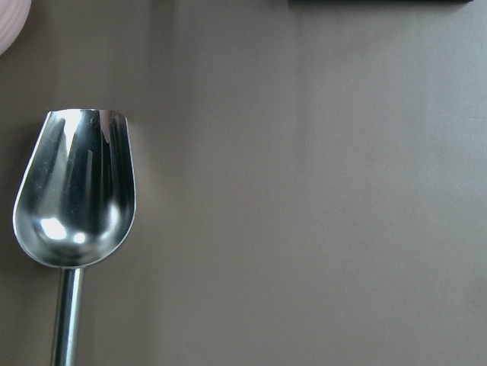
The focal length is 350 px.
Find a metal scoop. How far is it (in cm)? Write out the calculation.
Position in the image: (74, 207)
Endpoints: (14, 212), (114, 250)
Apparent size = √((114 - 14)² + (250 - 212)²) = 107 px
Real size ≈ 8.6 cm
Distance = focal length · real size / apparent size = 350 · 8.6 / 107 = 28.1 cm
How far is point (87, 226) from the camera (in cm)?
31.0
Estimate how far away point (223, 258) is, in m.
0.341
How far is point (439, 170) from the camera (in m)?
0.370
